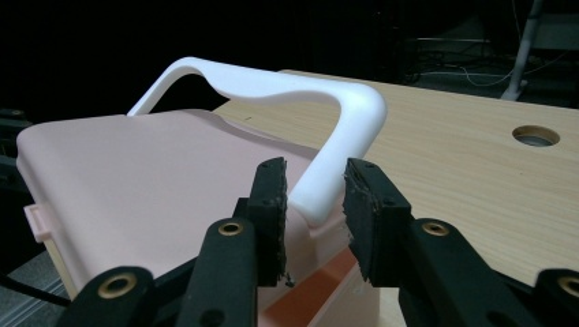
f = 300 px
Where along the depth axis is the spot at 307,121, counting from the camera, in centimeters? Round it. 53 cm
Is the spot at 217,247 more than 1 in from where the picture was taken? yes
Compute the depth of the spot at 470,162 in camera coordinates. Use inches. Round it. 15 in
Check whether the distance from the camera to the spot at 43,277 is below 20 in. no
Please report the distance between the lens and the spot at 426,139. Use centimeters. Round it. 43 cm
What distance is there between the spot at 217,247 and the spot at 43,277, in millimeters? 1604 mm
